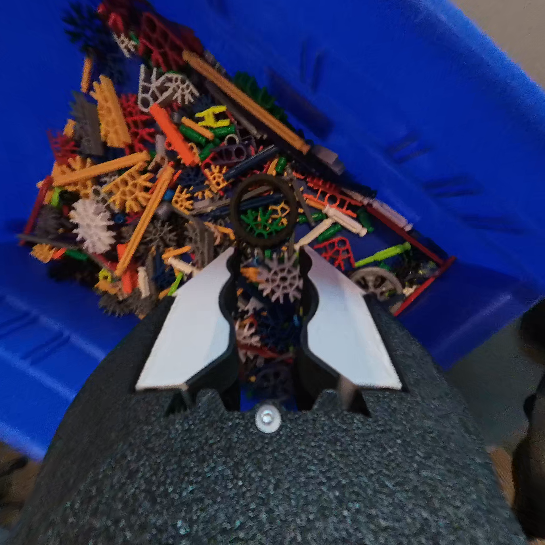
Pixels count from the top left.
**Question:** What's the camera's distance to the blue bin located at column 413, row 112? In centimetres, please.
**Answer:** The camera is 7.2 centimetres from the blue bin located at column 413, row 112.

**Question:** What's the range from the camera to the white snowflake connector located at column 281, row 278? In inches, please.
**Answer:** Looks like 6.5 inches.

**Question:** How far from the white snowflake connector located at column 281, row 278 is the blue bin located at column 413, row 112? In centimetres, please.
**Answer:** Around 11.4 centimetres, point to point.

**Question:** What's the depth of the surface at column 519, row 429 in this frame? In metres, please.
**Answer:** Looks like 0.194 metres.

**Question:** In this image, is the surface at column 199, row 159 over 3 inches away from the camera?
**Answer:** yes

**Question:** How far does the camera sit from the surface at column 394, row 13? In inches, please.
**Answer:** 2.1 inches from the camera.

